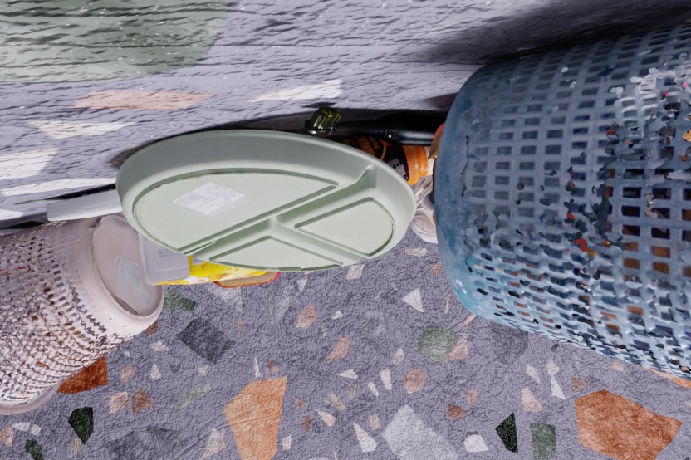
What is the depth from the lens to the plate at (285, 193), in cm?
58.7
